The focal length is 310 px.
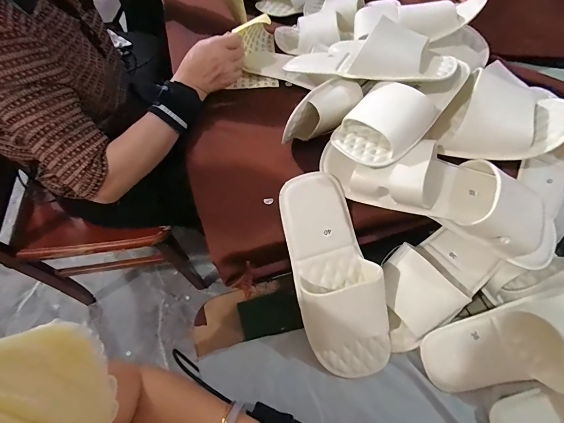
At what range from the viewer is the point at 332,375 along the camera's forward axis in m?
0.414

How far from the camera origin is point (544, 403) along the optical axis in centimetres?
38.9

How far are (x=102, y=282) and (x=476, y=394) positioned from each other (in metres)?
1.108

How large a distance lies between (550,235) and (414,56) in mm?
309

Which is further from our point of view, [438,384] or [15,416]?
[438,384]

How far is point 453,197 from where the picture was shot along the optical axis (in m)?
0.410

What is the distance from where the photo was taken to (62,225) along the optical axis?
829mm

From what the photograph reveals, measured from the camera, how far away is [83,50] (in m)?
0.514

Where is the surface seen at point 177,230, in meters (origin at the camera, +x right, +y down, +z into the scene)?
(-0.350, 0.064, 1.045)

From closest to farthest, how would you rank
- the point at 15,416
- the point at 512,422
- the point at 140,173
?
the point at 15,416 < the point at 512,422 < the point at 140,173

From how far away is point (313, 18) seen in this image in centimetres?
60.2

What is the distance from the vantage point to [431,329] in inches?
16.25

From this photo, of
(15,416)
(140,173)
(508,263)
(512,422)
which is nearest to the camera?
(15,416)

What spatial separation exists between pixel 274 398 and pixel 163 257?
28.66 inches

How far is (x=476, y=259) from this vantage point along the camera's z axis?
0.444m

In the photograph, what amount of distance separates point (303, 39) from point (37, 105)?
447 millimetres

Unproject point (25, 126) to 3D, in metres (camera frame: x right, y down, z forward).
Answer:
(-0.339, -0.113, 0.414)

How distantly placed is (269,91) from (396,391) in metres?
0.515

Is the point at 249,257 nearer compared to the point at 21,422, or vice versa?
the point at 21,422

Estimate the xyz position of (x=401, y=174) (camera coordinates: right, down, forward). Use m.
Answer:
(0.143, -0.045, 0.375)

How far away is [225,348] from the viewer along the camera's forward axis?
434mm

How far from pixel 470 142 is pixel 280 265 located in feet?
0.991
